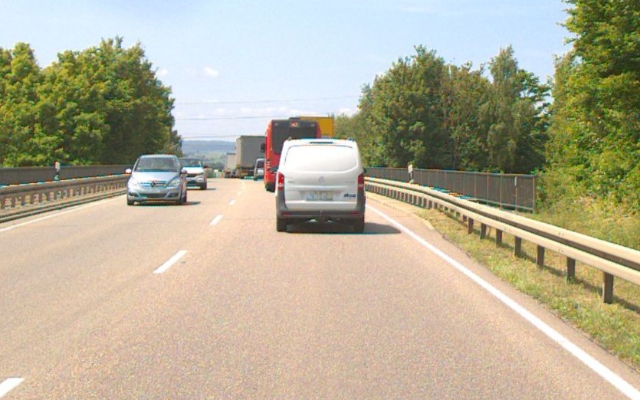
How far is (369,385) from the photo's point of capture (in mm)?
8428

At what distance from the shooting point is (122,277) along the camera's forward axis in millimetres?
15940

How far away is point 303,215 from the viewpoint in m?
24.8

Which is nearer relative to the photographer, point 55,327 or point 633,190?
point 55,327

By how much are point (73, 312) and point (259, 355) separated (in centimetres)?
336

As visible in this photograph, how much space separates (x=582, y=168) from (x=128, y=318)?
18123mm

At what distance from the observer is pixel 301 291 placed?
1440 cm

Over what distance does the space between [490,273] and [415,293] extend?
299 cm

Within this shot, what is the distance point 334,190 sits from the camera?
81.4 ft

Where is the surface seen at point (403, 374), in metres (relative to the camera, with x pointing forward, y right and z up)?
(8.79, 0.59, -1.18)

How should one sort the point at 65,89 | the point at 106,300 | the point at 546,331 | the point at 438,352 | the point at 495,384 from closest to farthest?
the point at 495,384 < the point at 438,352 < the point at 546,331 < the point at 106,300 < the point at 65,89

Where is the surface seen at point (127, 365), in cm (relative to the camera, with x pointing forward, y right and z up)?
(917, -141, -115)

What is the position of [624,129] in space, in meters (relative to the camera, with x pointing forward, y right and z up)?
(27.10, 6.72, 1.47)

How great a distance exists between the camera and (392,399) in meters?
7.97

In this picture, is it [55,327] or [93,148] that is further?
[93,148]

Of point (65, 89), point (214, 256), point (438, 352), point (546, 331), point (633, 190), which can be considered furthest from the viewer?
point (65, 89)

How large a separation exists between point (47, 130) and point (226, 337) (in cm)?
6440

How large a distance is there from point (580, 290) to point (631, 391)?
597cm

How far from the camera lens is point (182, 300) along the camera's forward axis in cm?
1334

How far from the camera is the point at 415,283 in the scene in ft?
50.3

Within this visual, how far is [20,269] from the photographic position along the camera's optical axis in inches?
682

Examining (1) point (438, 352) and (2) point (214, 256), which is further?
(2) point (214, 256)

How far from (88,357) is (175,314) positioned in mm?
2661
